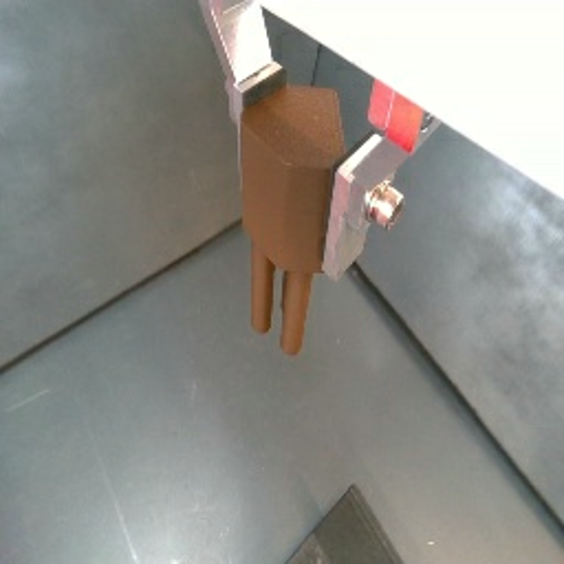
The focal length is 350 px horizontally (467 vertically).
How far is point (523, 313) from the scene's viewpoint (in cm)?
26.3

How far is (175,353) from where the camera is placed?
0.941 ft

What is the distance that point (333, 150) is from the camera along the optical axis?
4.69 inches

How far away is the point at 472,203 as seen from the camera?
28.4cm

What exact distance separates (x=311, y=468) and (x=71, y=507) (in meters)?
0.17

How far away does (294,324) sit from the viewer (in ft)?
0.58

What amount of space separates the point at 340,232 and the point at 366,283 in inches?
8.96

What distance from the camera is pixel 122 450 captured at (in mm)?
251

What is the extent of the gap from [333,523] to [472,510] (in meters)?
0.11

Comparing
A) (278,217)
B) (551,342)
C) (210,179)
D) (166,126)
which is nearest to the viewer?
(278,217)

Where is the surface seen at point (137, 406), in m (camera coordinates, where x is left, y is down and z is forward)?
(0.106, 0.071, 0.266)

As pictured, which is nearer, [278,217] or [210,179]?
[278,217]

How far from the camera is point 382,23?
0.245 ft

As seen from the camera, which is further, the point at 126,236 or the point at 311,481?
the point at 126,236

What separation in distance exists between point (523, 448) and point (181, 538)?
10.03 inches

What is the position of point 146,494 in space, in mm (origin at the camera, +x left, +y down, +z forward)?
(90, 110, 240)

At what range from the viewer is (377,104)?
0.10m

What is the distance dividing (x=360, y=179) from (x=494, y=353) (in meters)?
0.23

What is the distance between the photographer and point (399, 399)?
287mm

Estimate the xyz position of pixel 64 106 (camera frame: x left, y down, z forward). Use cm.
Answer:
(16.1, -10.2, 26.2)

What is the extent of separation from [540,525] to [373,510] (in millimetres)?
126

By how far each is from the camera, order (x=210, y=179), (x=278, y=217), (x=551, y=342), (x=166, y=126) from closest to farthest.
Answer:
1. (x=278, y=217)
2. (x=551, y=342)
3. (x=166, y=126)
4. (x=210, y=179)
